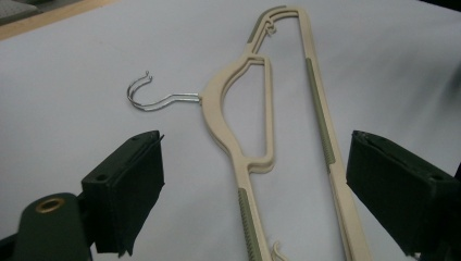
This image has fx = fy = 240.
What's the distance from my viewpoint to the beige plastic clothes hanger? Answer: Roughly 6.4 in
